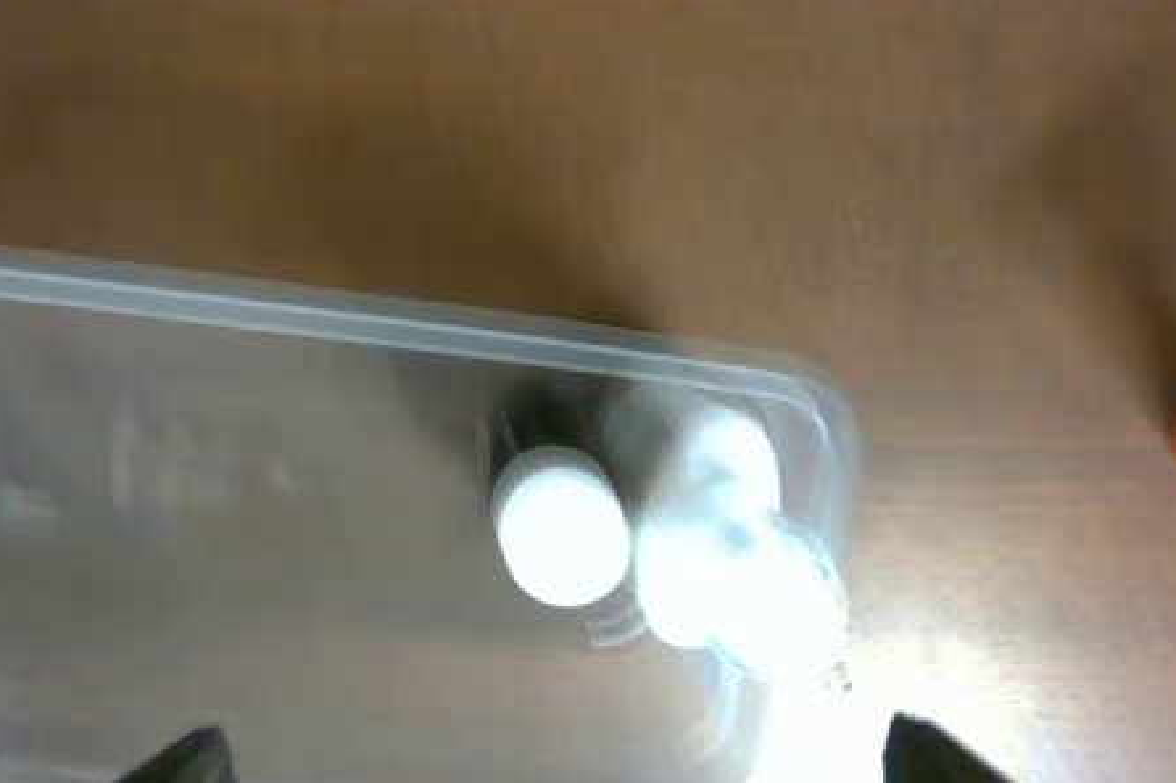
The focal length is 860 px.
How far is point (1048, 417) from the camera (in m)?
0.32
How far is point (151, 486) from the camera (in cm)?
30.4
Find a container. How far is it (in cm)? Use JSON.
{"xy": [93, 486], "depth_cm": 30.3}
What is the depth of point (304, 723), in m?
0.33
